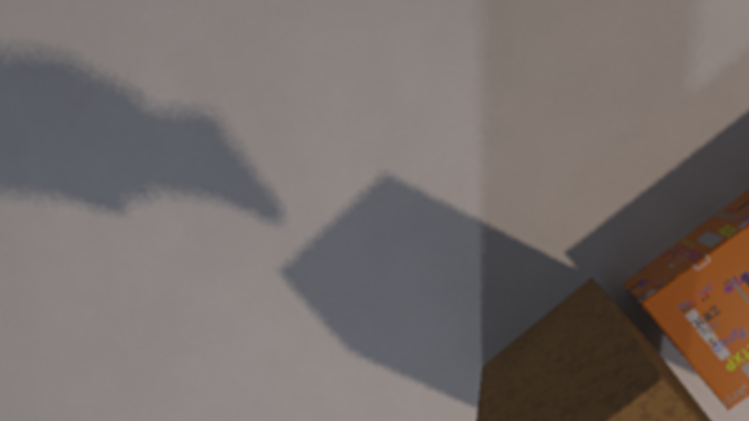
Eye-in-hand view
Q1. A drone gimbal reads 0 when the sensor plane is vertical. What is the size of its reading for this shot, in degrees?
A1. About 79°

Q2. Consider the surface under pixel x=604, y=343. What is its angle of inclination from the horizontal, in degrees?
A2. About 90°

